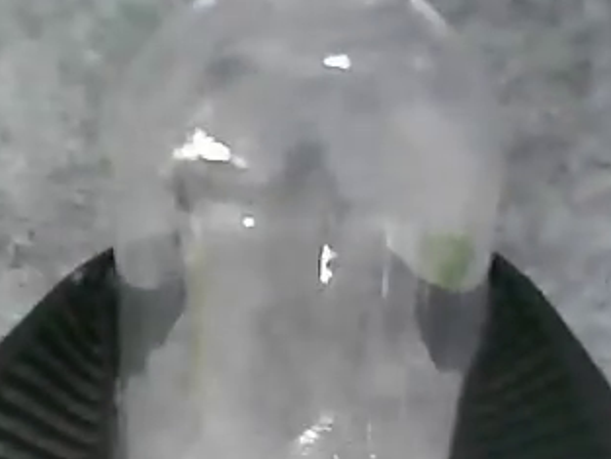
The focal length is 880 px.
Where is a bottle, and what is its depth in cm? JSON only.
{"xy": [305, 159], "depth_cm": 11.1}
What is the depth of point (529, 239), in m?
0.129
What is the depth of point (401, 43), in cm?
11.0
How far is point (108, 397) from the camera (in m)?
0.100
